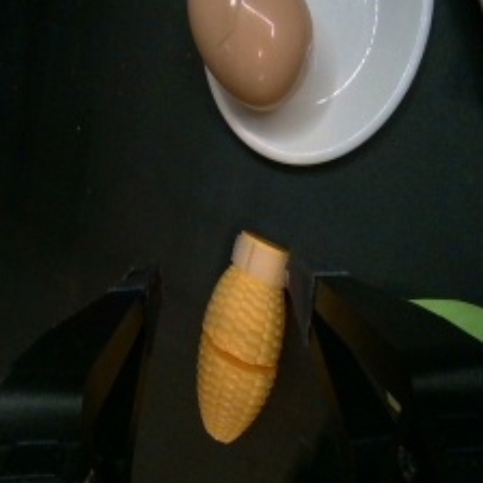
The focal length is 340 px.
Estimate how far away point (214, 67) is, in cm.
13.8
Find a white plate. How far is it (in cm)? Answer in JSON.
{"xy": [371, 16], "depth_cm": 14.5}
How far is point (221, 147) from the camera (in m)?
0.180
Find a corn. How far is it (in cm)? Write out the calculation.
Location: (240, 346)
Opposite edges: (204, 332), (280, 345)
Span in pixels = sqrt((280 - 204)^2 + (345 - 332)^2) = 77 px
Physical span: about 3.9 cm
Distance from the camera = focal length * physical span / span in pixels = 340 * 3.9 / 77 = 17.2 cm
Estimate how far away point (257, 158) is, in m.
0.174
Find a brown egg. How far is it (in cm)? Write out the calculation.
Location: (251, 22)
Opposite edges: (192, 33), (311, 33)
Span in pixels = 311 - 192 = 119 px
Physical span: about 4.7 cm
Distance from the camera = focal length * physical span / span in pixels = 340 * 4.7 / 119 = 13.4 cm
